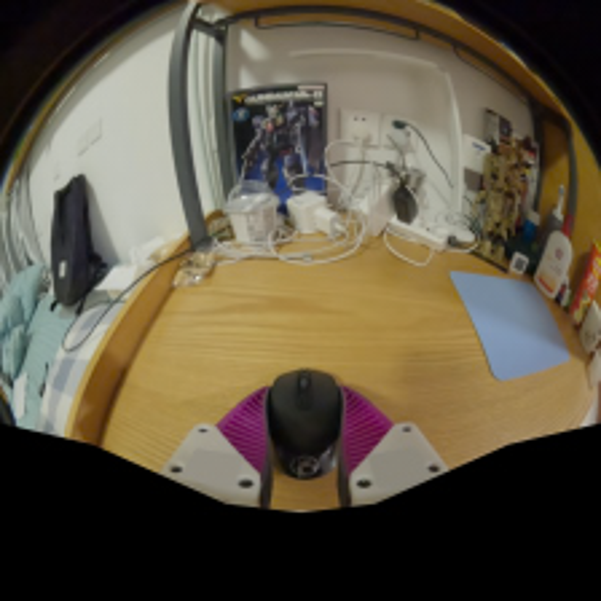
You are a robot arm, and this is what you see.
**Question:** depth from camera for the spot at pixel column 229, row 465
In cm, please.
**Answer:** The spot at pixel column 229, row 465 sits about 7.0 cm away.

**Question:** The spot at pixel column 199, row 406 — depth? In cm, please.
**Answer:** Its depth is about 19.6 cm.

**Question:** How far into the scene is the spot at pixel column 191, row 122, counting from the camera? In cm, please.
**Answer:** The depth is 38.7 cm.

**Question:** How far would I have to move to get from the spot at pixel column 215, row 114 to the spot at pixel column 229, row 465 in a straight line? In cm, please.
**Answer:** roughly 55.5 cm

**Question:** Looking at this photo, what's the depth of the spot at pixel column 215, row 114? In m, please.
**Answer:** Estimated at 0.349 m.

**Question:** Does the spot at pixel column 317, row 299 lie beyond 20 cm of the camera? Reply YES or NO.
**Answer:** YES

